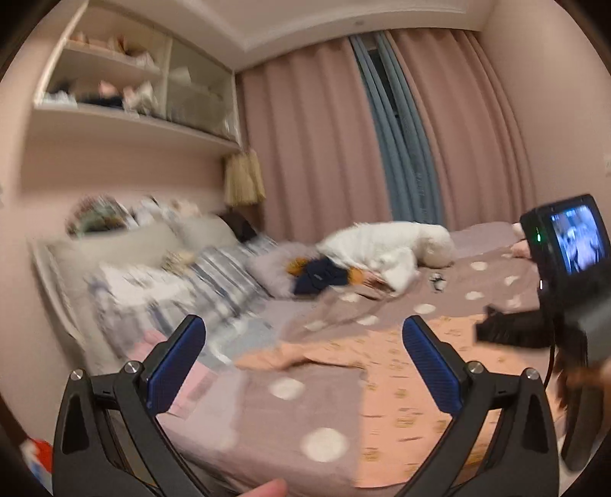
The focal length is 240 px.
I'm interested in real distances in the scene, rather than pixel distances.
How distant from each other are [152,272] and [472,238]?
4.915 ft

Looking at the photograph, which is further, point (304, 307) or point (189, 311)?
point (304, 307)

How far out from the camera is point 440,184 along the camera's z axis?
1316 mm

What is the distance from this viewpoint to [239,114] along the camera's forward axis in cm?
160.6

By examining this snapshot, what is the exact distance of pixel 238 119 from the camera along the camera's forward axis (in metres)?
1.529

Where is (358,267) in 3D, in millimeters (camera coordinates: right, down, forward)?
(200, 64, 875)

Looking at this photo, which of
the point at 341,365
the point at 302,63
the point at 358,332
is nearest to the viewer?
the point at 341,365

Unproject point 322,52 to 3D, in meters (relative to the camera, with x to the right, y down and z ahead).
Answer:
(0.125, -1.542, 1.332)

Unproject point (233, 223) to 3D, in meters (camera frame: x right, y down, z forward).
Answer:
(-0.446, -0.165, 1.377)

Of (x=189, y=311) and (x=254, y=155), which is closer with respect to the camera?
(x=189, y=311)

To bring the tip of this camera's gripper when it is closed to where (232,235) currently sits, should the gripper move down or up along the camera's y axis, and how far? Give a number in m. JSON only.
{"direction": "up", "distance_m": 0.119}

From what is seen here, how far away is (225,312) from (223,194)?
1.174 m

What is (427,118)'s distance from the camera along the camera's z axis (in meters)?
1.251

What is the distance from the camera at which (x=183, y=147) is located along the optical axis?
48.35 inches

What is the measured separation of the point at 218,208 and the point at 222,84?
1.056 meters

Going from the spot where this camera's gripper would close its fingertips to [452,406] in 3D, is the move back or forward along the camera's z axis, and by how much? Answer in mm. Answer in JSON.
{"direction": "back", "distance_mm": 76}

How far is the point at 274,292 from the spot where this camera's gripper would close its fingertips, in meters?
0.875

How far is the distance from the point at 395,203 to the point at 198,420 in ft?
4.968

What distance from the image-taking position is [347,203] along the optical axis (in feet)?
5.012

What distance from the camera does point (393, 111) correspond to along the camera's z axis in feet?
4.349

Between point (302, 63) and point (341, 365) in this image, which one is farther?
point (302, 63)

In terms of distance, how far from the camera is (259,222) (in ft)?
5.588

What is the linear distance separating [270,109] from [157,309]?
1.601m

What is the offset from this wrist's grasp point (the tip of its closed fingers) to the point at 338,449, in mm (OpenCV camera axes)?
(47, 254, 114)

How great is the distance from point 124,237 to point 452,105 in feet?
6.765

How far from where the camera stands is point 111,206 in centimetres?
69.0

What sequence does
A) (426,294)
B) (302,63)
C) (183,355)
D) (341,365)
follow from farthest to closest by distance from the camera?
(302,63) > (426,294) > (341,365) > (183,355)
